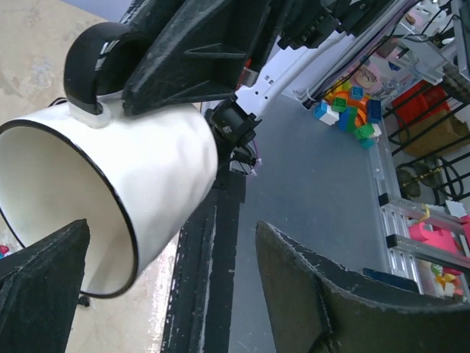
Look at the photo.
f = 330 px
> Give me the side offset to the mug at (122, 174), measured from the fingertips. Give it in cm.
For the mug at (122, 174): 1.6 centimetres to the left.
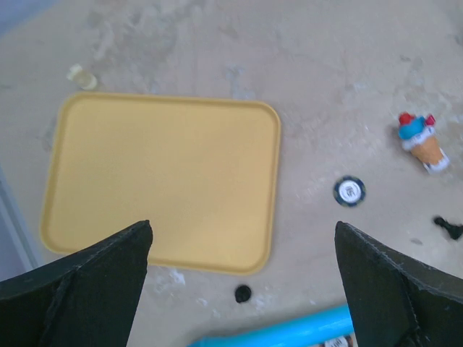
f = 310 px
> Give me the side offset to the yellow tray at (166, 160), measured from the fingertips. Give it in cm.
For the yellow tray at (166, 160): 11.6 centimetres to the left.
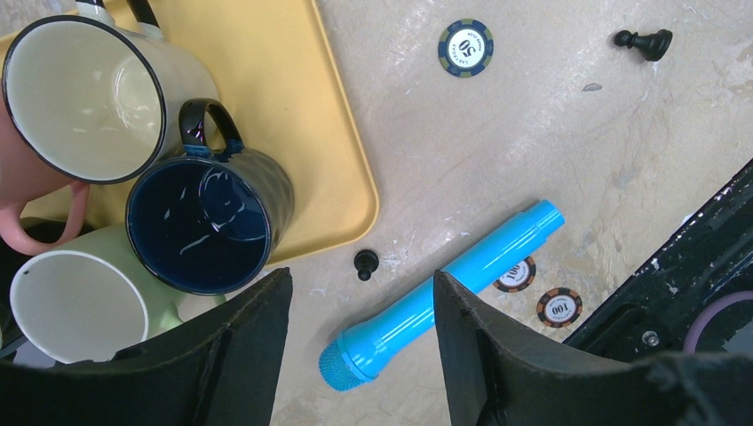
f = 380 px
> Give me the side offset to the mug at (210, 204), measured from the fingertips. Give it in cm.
For the mug at (210, 204): 12.6 centimetres to the left.
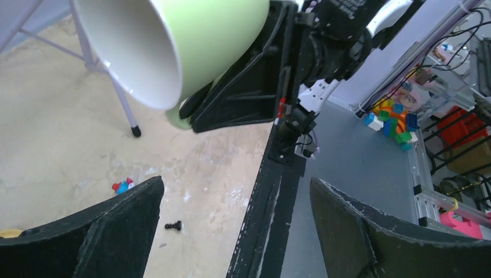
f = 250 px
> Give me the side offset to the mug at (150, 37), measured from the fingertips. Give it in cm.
For the mug at (150, 37): 5.0 centimetres to the left.
